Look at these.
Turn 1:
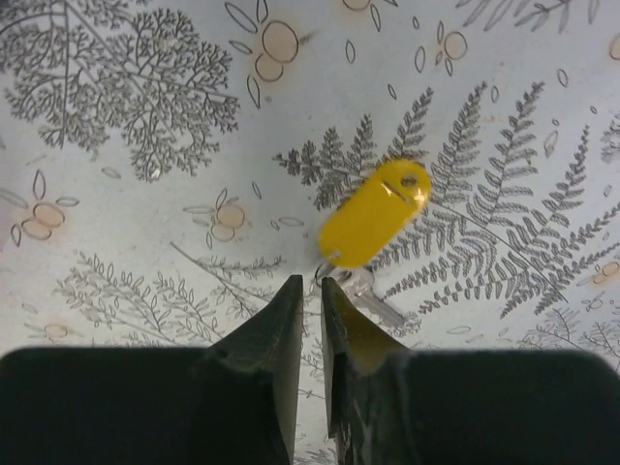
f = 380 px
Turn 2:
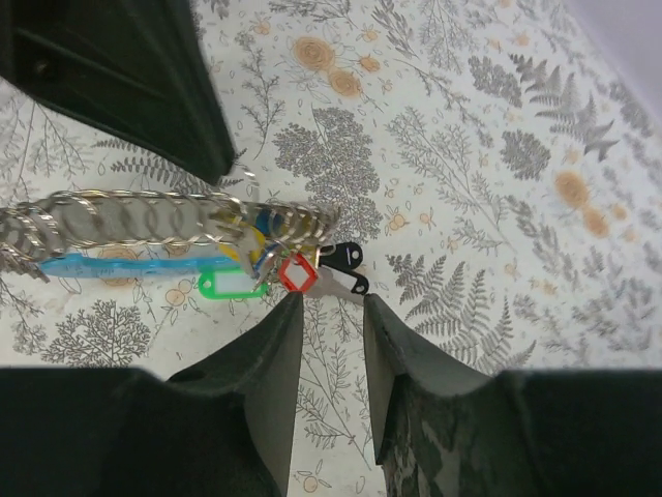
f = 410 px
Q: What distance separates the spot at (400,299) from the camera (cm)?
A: about 31.5 cm
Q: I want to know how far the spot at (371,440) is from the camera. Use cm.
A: about 27.5 cm
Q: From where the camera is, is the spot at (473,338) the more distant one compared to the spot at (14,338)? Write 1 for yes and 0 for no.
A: 1
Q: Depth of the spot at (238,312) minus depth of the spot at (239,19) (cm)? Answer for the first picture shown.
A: about 6.2 cm
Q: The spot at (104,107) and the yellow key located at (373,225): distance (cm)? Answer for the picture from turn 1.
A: about 9.5 cm
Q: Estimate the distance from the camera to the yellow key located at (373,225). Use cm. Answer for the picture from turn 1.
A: about 14.0 cm
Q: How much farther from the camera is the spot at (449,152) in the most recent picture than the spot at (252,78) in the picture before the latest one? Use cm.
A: 26.8 cm
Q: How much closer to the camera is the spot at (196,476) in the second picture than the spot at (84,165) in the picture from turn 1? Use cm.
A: 7.1 cm
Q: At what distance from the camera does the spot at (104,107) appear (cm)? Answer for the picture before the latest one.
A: about 11.0 cm
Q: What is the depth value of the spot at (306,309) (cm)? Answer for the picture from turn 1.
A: about 16.8 cm
